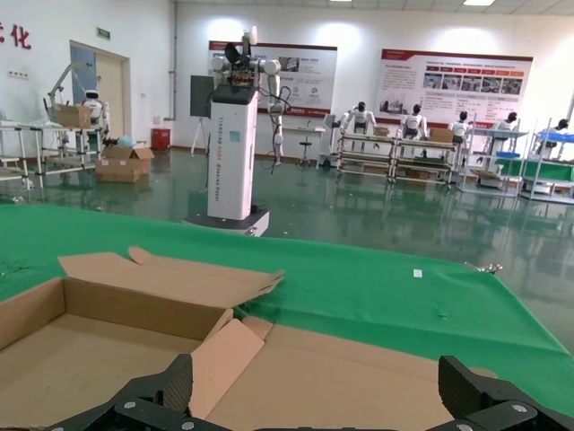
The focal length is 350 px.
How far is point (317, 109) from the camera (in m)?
6.60
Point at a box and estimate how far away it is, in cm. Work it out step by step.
Pixel: (73, 117)
Edges: (73, 128), (74, 106)
Apparent span = √((74 - 73)² + (128 - 106)²) = 22 px
True span ≈ 28.5 cm
Depth = focal length · true span / apparent span = 350 · 28.5 / 22 = 453.4 cm
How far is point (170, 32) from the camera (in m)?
6.91
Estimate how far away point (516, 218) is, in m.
4.42
